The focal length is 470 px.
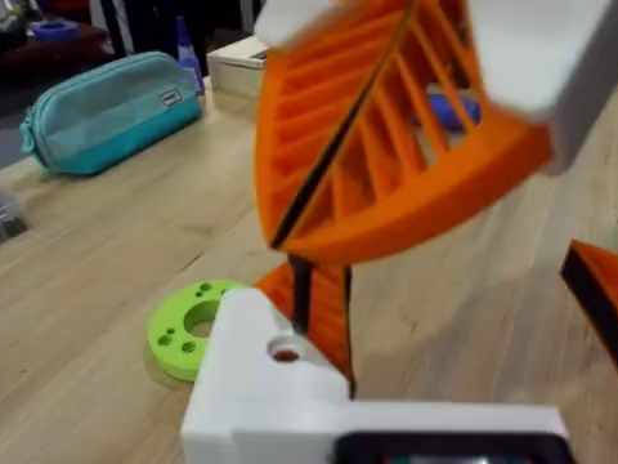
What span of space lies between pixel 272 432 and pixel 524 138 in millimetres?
78

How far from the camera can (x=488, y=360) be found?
345mm

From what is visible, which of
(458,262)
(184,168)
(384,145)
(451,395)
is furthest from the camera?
(184,168)

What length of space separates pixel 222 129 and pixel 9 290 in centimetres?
34.6

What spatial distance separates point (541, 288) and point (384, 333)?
0.154m

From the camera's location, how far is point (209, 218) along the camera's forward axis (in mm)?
503

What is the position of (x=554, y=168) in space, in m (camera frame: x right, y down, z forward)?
(0.061, -0.016, 0.113)

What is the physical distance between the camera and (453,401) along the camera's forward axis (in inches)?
12.58

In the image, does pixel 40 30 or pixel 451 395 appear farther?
pixel 40 30

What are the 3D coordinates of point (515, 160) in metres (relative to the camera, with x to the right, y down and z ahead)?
(0.047, -0.016, 0.103)

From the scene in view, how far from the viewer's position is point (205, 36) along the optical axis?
7.097 ft

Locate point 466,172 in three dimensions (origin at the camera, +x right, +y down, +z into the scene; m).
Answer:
(0.036, -0.014, 0.104)

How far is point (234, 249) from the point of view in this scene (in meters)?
0.460

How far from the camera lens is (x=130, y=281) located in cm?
42.9

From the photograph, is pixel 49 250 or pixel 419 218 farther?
pixel 49 250

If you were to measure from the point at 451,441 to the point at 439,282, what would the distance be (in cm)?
35.1

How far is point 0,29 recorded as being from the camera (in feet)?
4.344

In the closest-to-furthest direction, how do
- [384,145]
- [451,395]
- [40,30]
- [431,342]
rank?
[384,145]
[451,395]
[431,342]
[40,30]

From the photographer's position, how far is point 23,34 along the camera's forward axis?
54.20 inches

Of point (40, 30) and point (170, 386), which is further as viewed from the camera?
point (40, 30)

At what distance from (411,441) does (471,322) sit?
325 millimetres

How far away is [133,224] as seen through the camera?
0.497m

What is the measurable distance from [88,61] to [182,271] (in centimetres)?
272.5
